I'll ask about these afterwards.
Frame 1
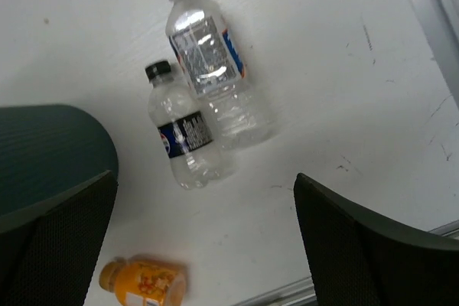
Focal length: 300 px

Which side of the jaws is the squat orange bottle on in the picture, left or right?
left
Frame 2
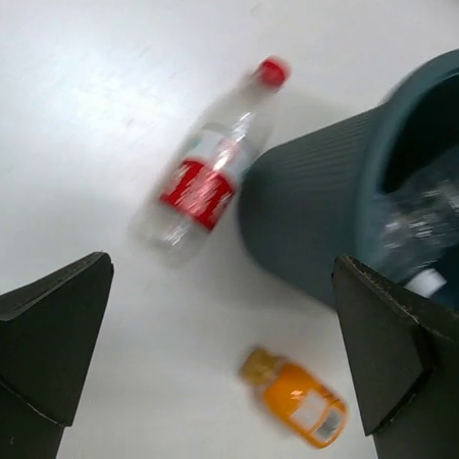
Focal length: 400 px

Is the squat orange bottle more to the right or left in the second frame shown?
right
